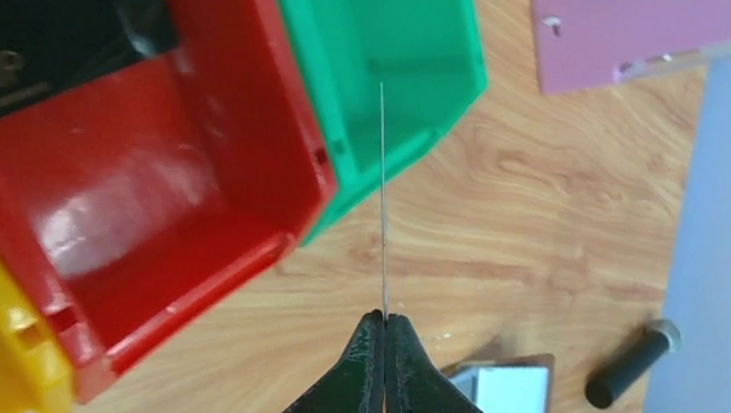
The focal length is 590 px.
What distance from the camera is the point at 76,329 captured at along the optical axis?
17.9 cm

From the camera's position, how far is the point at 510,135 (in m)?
0.50

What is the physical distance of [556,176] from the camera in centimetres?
57.1

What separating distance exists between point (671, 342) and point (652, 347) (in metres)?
0.05

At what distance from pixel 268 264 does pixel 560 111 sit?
1.252 ft

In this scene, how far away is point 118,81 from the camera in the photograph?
25.7 cm

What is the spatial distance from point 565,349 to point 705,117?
522 mm

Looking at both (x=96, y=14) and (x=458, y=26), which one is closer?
(x=96, y=14)

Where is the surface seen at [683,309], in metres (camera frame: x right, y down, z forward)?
(0.503, 0.162, 0.904)

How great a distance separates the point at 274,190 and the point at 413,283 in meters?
0.19

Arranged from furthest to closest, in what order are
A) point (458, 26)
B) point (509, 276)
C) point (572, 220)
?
point (572, 220)
point (509, 276)
point (458, 26)

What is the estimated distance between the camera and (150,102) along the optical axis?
26.9 cm

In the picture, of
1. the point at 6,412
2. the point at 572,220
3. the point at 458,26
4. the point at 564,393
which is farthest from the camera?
the point at 564,393

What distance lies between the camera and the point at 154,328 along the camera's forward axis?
0.24 m

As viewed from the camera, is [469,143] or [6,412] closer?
[6,412]

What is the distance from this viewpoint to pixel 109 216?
0.855 feet

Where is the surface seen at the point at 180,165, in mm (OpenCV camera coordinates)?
(-86, -19, 282)

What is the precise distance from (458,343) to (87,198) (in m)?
0.32

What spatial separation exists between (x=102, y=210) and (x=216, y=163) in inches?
2.19

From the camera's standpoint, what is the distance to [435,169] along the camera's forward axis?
430mm

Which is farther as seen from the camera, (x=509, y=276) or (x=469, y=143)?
(x=509, y=276)

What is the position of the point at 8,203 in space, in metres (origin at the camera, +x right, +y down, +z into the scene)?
(-0.097, 0.000, 0.165)

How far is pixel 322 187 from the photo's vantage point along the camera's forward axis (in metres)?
0.25
